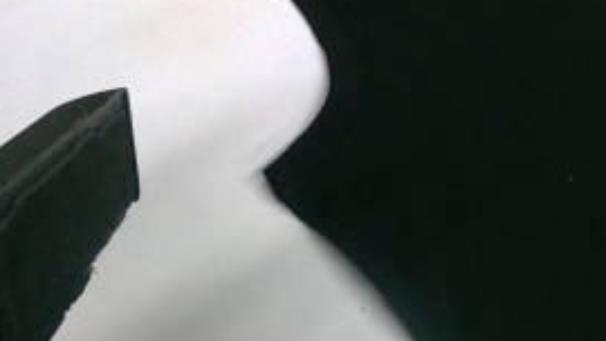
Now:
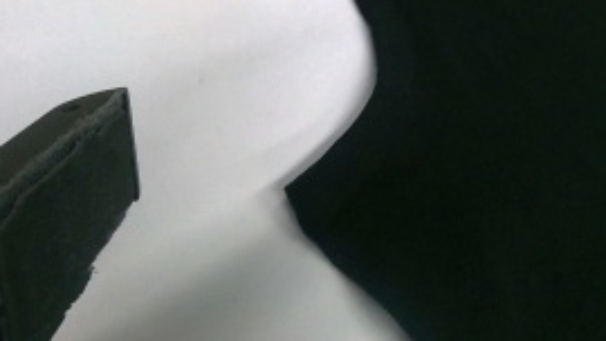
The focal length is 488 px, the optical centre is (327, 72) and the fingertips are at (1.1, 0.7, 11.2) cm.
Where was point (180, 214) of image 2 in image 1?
[178, 209]
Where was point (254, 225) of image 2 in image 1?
[243, 199]
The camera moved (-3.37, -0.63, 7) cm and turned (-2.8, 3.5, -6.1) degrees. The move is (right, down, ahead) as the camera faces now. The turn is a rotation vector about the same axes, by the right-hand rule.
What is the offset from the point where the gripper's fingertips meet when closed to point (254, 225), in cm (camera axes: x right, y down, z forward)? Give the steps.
Same point in image 1: (243, 199)
Lens distortion: small
With the camera's turn undone = (243, 199) rotated by (2.8, -3.5, 6.1) degrees = (201, 164)
Shift in y = 164 − 225 = -61 px
Pixels from centre = 164 − 72 = 92 px
Depth = (focal length × move down − pixels from centre × move ahead) / shift = (488 × (-0.63) − 92 × 7) / (-61) = (-307.44 − 644) / (-61) = -951.44 / (-61) = 15.6 cm
Right of the camera = (x − centre x) × depth / focal length = (254 − 327) × 15.6 / 488 = -2.3 cm
Down from the camera = (y − centre y) × depth / focal length = (225 − 72) × 15.6 / 488 = 4.9 cm
Offset = (right, down, depth) − fingertips = (-2.3, 4.9, 15.6) − (1.1, 0.7, 11.2) = (-3.4, 4.2, 4.4) cm
Between the fingers? no
